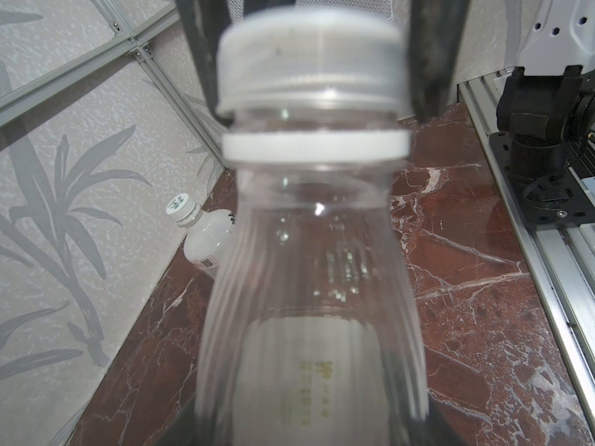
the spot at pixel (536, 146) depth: 31.0 centimetres
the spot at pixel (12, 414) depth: 43.3 centimetres
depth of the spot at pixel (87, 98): 58.2 centimetres
